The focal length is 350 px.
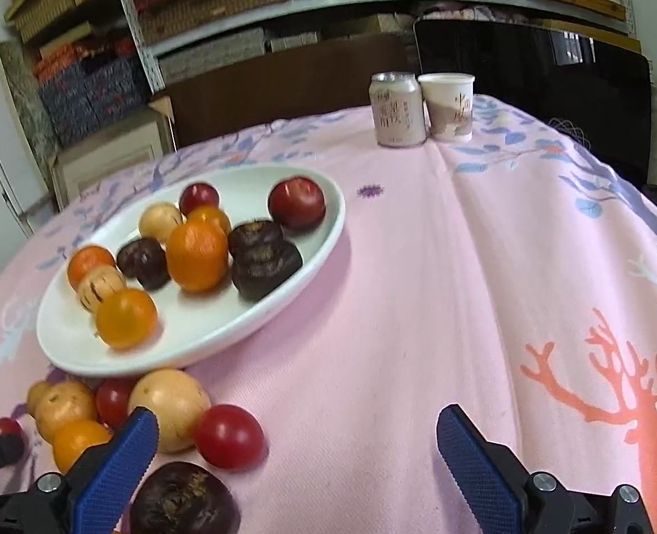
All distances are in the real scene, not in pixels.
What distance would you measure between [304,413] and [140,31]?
4.520 ft

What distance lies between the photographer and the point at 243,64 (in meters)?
1.017

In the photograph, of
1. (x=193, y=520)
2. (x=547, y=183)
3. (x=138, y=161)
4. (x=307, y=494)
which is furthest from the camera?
(x=138, y=161)

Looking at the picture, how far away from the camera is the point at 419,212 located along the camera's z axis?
277mm

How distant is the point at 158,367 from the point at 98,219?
1.325 feet

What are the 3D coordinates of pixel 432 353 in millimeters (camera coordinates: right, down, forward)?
(52, 42, 165)

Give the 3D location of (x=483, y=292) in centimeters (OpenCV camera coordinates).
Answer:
(9.1, 1.3, 19.0)

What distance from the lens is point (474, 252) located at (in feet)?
0.729

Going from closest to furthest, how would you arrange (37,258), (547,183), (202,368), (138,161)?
(202,368) < (547,183) < (37,258) < (138,161)

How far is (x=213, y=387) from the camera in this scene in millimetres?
171

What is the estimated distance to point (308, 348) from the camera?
18.3 centimetres

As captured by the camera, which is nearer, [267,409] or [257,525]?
[257,525]

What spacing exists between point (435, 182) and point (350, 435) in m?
0.254

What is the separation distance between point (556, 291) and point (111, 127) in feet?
4.875

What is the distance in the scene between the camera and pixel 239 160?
472 millimetres

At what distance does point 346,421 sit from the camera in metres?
0.144

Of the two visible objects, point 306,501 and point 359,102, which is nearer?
point 306,501

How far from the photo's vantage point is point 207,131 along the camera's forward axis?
3.670 ft

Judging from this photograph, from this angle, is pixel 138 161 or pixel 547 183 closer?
pixel 547 183

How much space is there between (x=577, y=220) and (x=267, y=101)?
1.078 m

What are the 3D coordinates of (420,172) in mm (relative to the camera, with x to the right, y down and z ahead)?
(94, -97, 339)

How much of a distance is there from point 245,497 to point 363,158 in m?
0.366

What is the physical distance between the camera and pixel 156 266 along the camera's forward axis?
0.234 m
